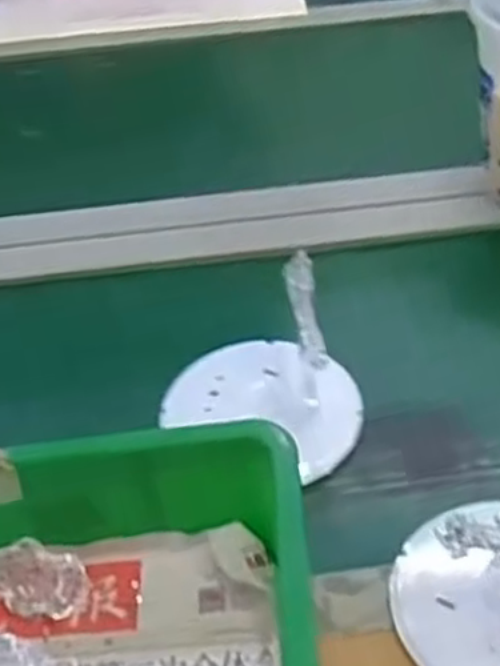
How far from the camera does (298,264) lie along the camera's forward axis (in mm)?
526

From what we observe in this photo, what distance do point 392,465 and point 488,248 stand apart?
14.88 inches

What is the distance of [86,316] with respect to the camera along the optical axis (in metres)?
0.97

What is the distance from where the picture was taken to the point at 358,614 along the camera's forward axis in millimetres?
483

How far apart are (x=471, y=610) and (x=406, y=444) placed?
0.406 ft

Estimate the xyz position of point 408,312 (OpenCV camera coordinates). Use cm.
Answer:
(16.8, -2.1, 94.6)

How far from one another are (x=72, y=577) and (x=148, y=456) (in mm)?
86

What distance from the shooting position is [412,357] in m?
0.96

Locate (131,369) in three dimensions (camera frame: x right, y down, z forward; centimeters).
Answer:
(-12.7, 4.1, 99.1)

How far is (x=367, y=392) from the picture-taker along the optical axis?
986mm

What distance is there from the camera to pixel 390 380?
3.218 feet

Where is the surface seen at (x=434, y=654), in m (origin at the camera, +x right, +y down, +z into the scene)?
(0.096, 0.168, 0.461)

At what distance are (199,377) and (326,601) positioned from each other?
0.647ft

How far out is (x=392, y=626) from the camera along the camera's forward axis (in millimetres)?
474

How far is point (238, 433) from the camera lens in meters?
0.47

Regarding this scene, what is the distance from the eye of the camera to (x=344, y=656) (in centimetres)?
46.7
